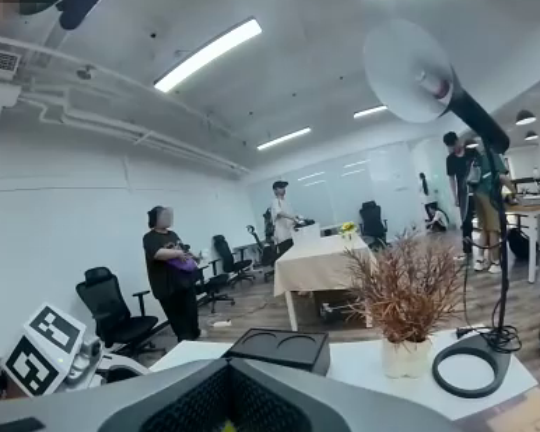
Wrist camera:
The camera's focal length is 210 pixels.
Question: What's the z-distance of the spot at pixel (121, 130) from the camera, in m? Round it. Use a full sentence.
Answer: Measured from the camera, the spot at pixel (121, 130) is 2.4 m away.

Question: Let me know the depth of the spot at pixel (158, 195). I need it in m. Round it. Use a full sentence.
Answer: The spot at pixel (158, 195) appears at a camera distance of 3.3 m.

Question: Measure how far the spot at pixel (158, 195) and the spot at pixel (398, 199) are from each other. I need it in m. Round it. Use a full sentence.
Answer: distance from the spot at pixel (158, 195) to the spot at pixel (398, 199) is roughly 5.2 m

